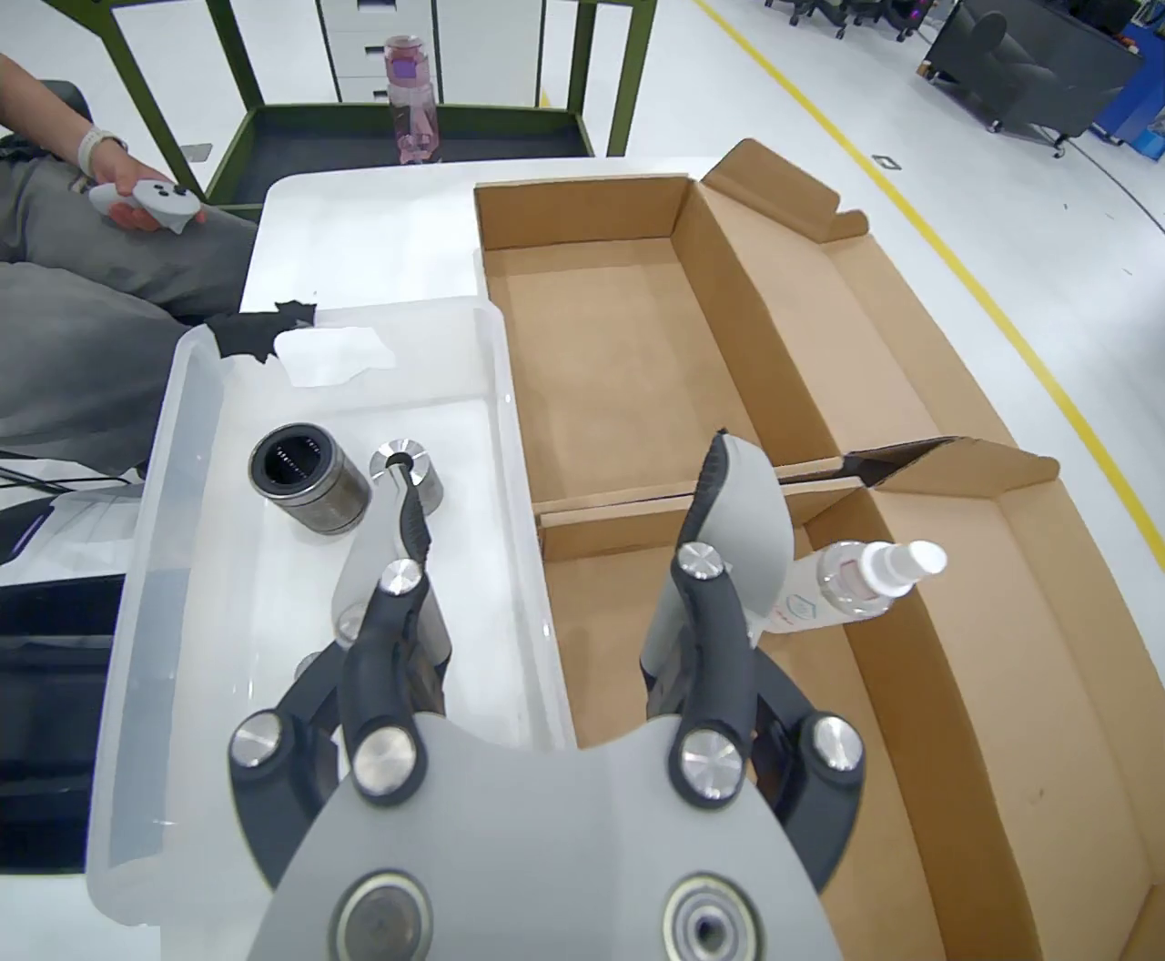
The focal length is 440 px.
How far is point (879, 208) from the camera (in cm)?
166.5
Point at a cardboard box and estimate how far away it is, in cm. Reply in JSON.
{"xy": [665, 311], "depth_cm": 41.3}
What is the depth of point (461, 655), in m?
0.28
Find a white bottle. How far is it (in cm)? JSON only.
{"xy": [847, 581], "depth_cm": 20.2}
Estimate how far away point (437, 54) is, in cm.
143.3
